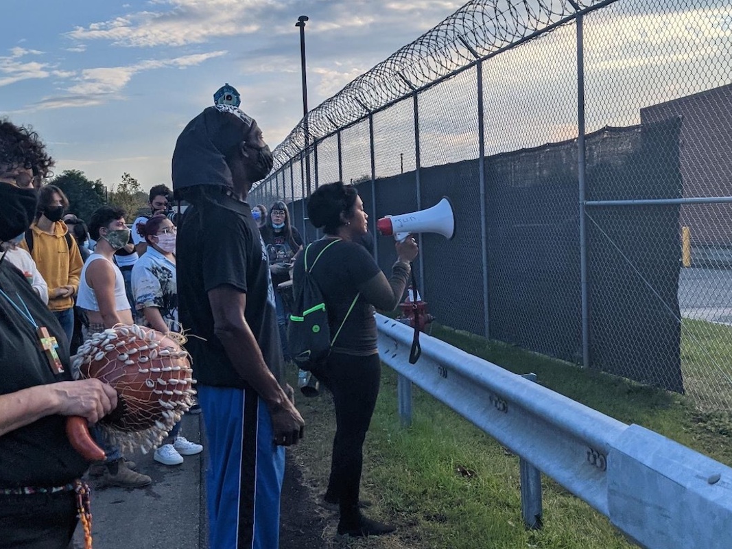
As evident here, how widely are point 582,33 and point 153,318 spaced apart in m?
4.49

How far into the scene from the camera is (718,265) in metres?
6.31

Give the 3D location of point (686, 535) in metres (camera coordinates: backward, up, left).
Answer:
(-2.11, -0.71, -0.87)

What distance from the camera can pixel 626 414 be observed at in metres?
5.91

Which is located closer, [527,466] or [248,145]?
[248,145]

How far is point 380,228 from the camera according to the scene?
23.4ft

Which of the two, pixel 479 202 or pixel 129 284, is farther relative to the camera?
pixel 479 202

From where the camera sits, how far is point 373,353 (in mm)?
4543

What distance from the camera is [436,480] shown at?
4.86 meters

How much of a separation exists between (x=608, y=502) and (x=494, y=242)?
671 centimetres

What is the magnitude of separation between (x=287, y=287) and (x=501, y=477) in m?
4.72

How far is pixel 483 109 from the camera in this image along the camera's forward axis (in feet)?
29.3

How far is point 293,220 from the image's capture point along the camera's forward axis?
2187 cm

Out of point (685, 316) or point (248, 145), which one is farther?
point (685, 316)

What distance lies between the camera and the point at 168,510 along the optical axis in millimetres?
5061

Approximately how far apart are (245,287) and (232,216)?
281mm

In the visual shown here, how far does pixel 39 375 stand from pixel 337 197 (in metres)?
2.74

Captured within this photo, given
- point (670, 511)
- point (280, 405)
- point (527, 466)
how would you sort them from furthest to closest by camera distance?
point (527, 466)
point (280, 405)
point (670, 511)

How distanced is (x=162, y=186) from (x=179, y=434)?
400 cm

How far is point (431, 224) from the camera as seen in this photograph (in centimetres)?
804

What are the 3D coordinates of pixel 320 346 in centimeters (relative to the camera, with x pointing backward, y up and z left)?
(-434, -40, 25)

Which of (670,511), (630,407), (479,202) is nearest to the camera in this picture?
(670,511)

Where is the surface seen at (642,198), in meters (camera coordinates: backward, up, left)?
(-6.65, 0.65, -2.35)
